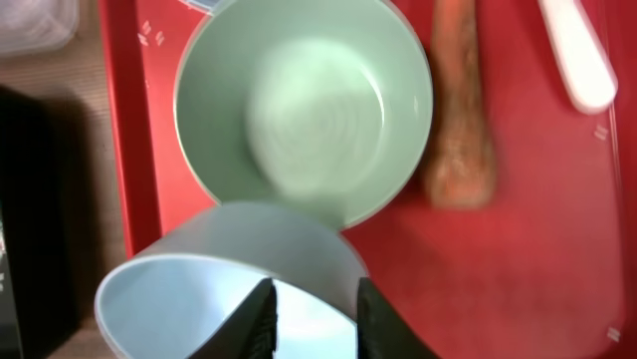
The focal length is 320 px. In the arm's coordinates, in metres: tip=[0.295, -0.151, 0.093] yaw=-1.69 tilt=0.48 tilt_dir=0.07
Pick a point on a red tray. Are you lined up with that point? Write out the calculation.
Red tray: at (505, 278)
Where the gripper would land: (315, 294)
Error right in the image ≈ 0.100 m
Error up in the image ≈ -0.021 m (as if seen from straight overhead; perspective puts the point's pixel above the landing spot)
Image right, in the arm's axes = (cos(yaw), sin(yaw)) = (cos(-1.69), sin(-1.69)) = (-0.119, -0.993)
Image up, in the arm's axes = (-sin(yaw), cos(yaw)) = (0.993, -0.119)
Move = error right × image right + error up × image up = 0.100 × (-0.119, -0.993) + (-0.021) × (0.993, -0.119) = (-0.033, -0.097) m
Target = tip + move = (0.295, -0.151) + (-0.033, -0.097) = (0.262, -0.248) m
Length of the move = √((-0.033)² + (-0.097)²) = 0.102 m
Lined up (within 0.02 m)? 0.102 ≥ 0.02, so no
